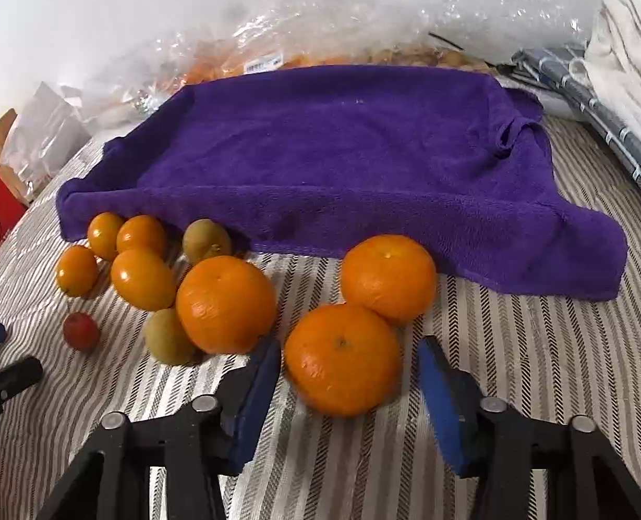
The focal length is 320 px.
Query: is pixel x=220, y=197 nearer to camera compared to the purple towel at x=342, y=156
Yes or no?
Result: yes
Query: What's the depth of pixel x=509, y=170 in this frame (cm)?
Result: 16.3 cm
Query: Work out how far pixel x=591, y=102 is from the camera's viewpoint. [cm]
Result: 17.5 cm
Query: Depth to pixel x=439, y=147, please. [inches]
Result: 8.1 in
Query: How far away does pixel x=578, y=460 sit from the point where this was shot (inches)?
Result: 1.7 in
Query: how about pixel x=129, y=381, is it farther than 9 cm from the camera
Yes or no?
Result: yes
